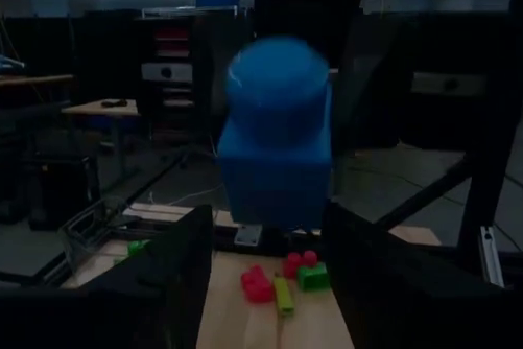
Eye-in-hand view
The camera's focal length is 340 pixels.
- If the small plastic toy brick @ x=283, y=296 gets picked up only if it is not farther from the camera than the blue block @ x=274, y=149, does the small plastic toy brick @ x=283, y=296 get picked up?
a. no b. yes
- a
- After exchanging the positions of the blue block @ x=274, y=149 and the chunky green block @ x=313, y=276, would the camera see the chunky green block @ x=313, y=276 as the nearer of the two?
a. no b. yes
- b
